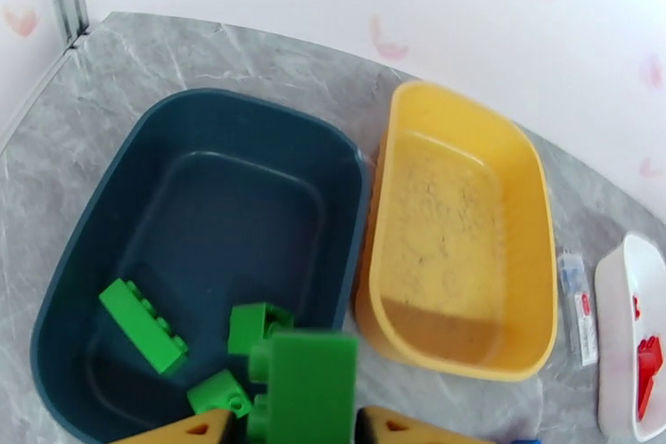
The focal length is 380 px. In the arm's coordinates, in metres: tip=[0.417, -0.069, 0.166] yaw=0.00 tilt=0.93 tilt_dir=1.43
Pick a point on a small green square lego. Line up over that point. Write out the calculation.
Small green square lego: at (221, 391)
Going straight down, the gripper lands at: (308, 421)
Gap right in the picture ≈ -0.024 m
Gap up in the picture ≈ 0.010 m
Picture right, in the arm's axes = (cos(yaw), sin(yaw)) = (cos(0.00), sin(0.00)) = (1.000, 0.000)
Picture up, in the arm's axes = (-sin(yaw), cos(yaw)) = (0.000, 1.000)
Move = gap right * picture right + gap up * picture up = -0.024 * (1.000, 0.000) + 0.010 * (0.000, 1.000) = (-0.024, 0.010) m
New position = tip + move = (0.417, -0.069) + (-0.024, 0.010) = (0.393, -0.059) m
Length of the move = sqrt((-0.024)^2 + 0.010^2) = 0.026 m
Lined up already (within 0.02 m)? 0.026 >= 0.02, so no
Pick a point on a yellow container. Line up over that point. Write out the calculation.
Yellow container: at (456, 295)
Going straight down, the gripper lands at: (308, 421)
Gap right in the picture ≈ 0.162 m
Gap up in the picture ≈ 0.085 m
Picture right, in the arm's axes = (cos(yaw), sin(yaw)) = (cos(0.00), sin(0.00)) = (1.000, 0.000)
Picture up, in the arm's axes = (-sin(yaw), cos(yaw)) = (0.000, 1.000)
Move = gap right * picture right + gap up * picture up = 0.162 * (1.000, 0.000) + 0.085 * (0.000, 1.000) = (0.162, 0.085) m
New position = tip + move = (0.417, -0.069) + (0.162, 0.085) = (0.579, 0.016) m
Length of the move = sqrt(0.162^2 + 0.085^2) = 0.183 m
Lined up already (within 0.02 m)? 0.183 >= 0.02, so no
